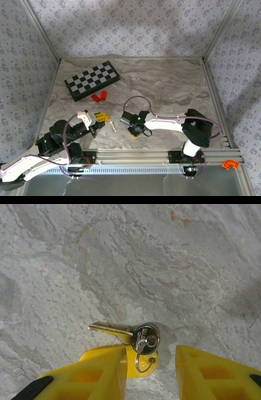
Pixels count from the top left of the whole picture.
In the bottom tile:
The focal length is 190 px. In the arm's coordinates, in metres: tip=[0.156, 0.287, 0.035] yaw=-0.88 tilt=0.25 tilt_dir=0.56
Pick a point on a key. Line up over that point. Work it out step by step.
Key: pixel (145, 338)
Going straight down, the gripper lands at: (150, 339)
Gap right in the picture ≈ -0.003 m
Gap up in the picture ≈ 0.001 m
Picture right, in the arm's axes = (cos(yaw), sin(yaw)) = (cos(-0.88), sin(-0.88)) = (0.637, -0.771)
Picture up, in the arm's axes = (-sin(yaw), cos(yaw)) = (0.771, 0.637)
Move = gap right × picture right + gap up × picture up = -0.003 × (0.637, -0.771) + 0.001 × (0.771, 0.637) = (-0.001, 0.003) m
New position = tip + move = (0.156, 0.287) + (-0.001, 0.003) = (0.155, 0.290) m
Length of the move = √((-0.001)² + 0.003²) = 0.003 m
Lined up to begin with (within 0.02 m)? 0.003 < 0.02, so yes
